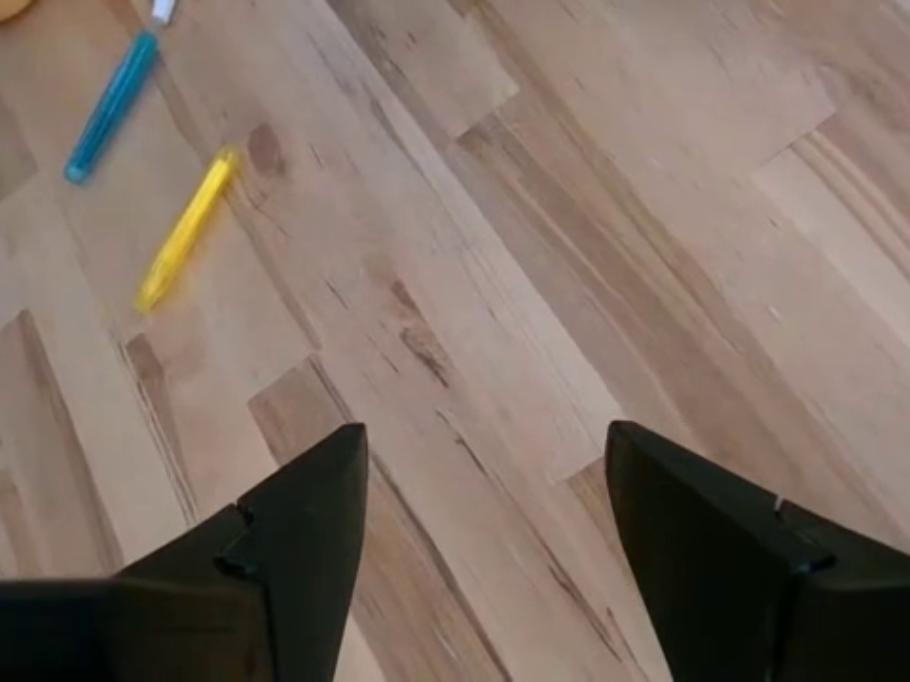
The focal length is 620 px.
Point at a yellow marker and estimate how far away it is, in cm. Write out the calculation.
Location: (173, 252)
Edges: (142, 312), (229, 150)
Size in pixels = sqrt((229 - 142)^2 + (312 - 150)^2) = 184 px
Actual size: about 9.0 cm
Depth = focal length * actual size / size in pixels = 620 * 9.0 / 184 = 30.3 cm
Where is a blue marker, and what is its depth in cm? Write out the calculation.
Location: (127, 78)
Edges: (72, 180), (153, 34)
Size in pixels = sqrt((153 - 72)^2 + (180 - 34)^2) = 167 px
Actual size: about 8.9 cm
Depth = focal length * actual size / size in pixels = 620 * 8.9 / 167 = 33.0 cm
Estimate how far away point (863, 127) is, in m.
0.218
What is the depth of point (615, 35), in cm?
25.3
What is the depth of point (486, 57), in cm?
26.9
